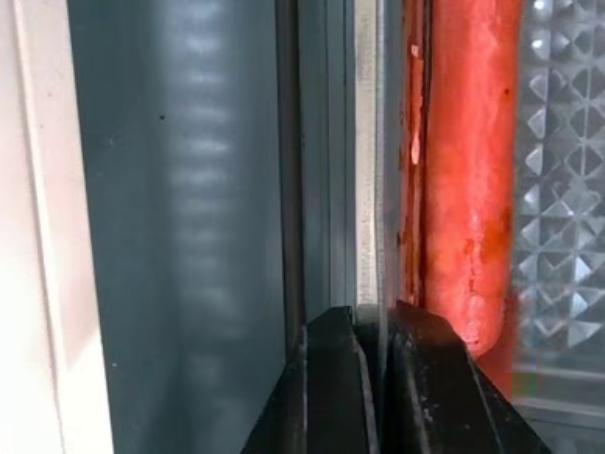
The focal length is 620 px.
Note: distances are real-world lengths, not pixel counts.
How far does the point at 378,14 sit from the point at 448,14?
0.026 meters

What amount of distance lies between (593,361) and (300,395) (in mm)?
227

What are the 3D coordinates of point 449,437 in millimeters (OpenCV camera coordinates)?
(16, 22, 63)

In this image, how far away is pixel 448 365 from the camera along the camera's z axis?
73mm

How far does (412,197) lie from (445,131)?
0.041ft

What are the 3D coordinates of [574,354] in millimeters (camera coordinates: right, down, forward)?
(116, 55, 258)

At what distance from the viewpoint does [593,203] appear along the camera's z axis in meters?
0.248

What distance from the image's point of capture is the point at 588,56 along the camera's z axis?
244 mm

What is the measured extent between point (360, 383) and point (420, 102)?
49 millimetres

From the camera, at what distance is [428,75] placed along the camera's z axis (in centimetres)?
10.1

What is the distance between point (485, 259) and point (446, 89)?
0.094 feet

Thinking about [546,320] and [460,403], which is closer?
[460,403]

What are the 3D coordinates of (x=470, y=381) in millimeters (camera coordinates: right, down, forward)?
(20, 18, 71)

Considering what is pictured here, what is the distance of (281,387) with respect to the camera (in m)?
0.072

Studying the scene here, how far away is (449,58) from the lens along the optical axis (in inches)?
3.97

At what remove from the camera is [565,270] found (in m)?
0.253

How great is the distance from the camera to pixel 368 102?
0.079 m

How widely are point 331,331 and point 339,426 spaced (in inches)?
0.67

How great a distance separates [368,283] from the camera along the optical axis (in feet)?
0.268
